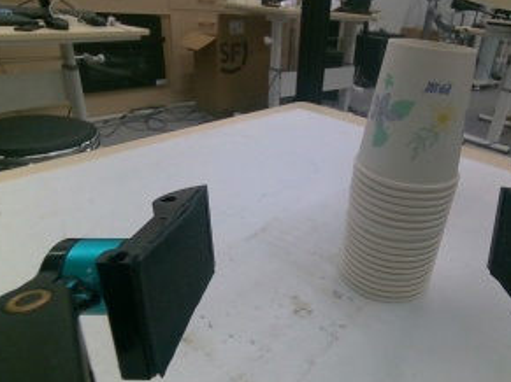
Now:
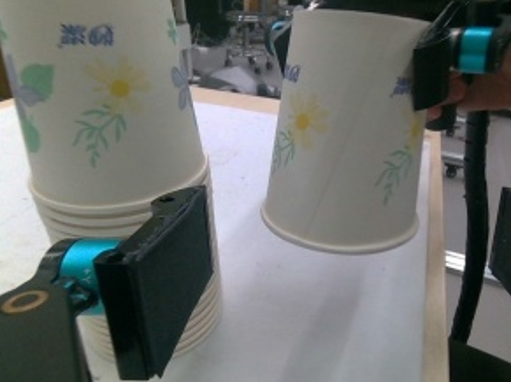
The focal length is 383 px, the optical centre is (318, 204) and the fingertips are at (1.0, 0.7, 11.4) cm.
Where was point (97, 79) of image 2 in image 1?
[434, 112]
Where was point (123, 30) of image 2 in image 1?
[456, 87]
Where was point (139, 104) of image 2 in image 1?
[448, 128]
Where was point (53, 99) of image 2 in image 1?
[406, 119]
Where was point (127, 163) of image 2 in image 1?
[430, 161]
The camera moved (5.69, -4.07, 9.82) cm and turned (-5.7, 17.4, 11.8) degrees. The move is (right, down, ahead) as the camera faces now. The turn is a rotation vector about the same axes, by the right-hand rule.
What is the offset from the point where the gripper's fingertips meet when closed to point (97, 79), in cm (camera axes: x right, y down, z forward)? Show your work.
Same point in image 1: (434, 112)
Lens distortion: small
Corrected for the turn = (434, 112) rotated by (5.7, -17.4, -11.8) degrees = (292, 65)
Shift in x = 292 - 97 = 195 px
Pixels from centre = 292 - 318 = -26 px
Depth = (focal length * move right - pixels from centre * move ahead) / shift = (383 * 5.69 - (-26) * 9.82) / 195 = (2179.27 - (-255.32)) / 195 = 2434.59 / 195 = 12.5 cm
Right of the camera = (x - centre x) * depth / focal length = (97 - 318) * 12.5 / 383 = -7.2 cm
Down from the camera = (y - centre y) * depth / focal length = (79 - 204) * 12.5 / 383 = -4.1 cm
From the fingertips = (right, down, depth) - fingertips = (-7.2, -4.1, 12.5) - (1.0, 0.7, 11.4) = (-8.2, -4.8, 1.1) cm
Is that point where the fingertips would close? no
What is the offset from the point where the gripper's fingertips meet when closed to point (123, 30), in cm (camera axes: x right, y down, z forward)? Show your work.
Same point in image 1: (456, 87)
Lens distortion: small
Corrected for the turn = (456, 87) rotated by (5.7, -17.4, -11.8) degrees = (308, 37)
Shift in x = 308 - 123 = 185 px
Pixels from centre = 308 - 318 = -10 px
Depth = (focal length * move right - pixels from centre * move ahead) / shift = (383 * 5.69 - (-10) * 9.82) / 185 = (2179.27 - (-98.2)) / 185 = 2277.47 / 185 = 12.3 cm
Right of the camera = (x - centre x) * depth / focal length = (123 - 318) * 12.3 / 383 = -6.3 cm
Down from the camera = (y - centre y) * depth / focal length = (30 - 204) * 12.3 / 383 = -5.6 cm
From the fingertips = (right, down, depth) - fingertips = (-6.3, -5.6, 12.3) - (1.0, 0.7, 11.4) = (-7.3, -6.3, 0.9) cm
Is that point where the fingertips would close? no
